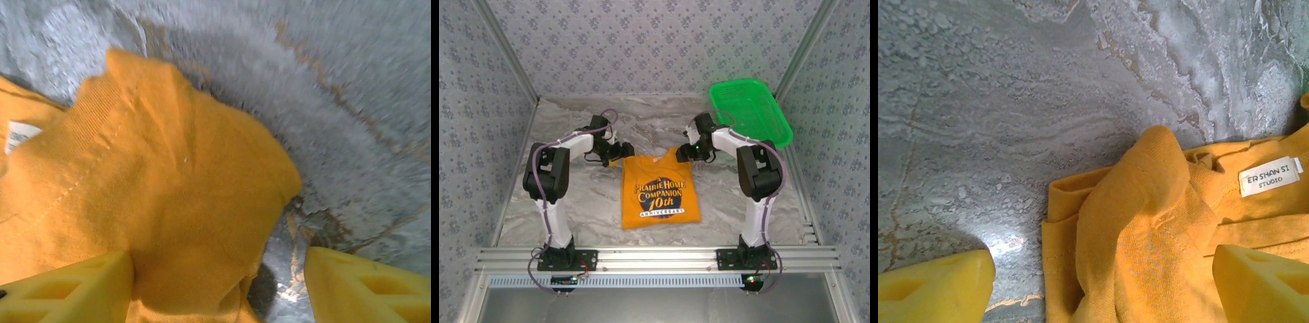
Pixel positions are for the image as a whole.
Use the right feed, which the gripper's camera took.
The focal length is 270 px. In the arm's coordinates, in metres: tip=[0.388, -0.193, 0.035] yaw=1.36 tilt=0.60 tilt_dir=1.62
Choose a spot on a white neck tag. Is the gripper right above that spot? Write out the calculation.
White neck tag: pixel (1270, 176)
Where the gripper would land: (1100, 261)
Gap right in the image ≈ 0.134 m
Gap up in the image ≈ 0.001 m
Image right, in the arm's axes = (cos(yaw), sin(yaw)) = (cos(1.36), sin(1.36)) = (0.209, 0.978)
Image up, in the arm's axes = (-sin(yaw), cos(yaw)) = (-0.978, 0.209)
Move = gap right × image right + gap up × image up = 0.134 × (0.209, 0.978) + 0.001 × (-0.978, 0.209) = (0.027, 0.131) m
Target = tip + move = (0.388, -0.193) + (0.027, 0.131) = (0.415, -0.062) m
Length of the move = √(0.027² + 0.131²) = 0.134 m
Lined up (within 0.02 m)? 0.134 ≥ 0.02, so no
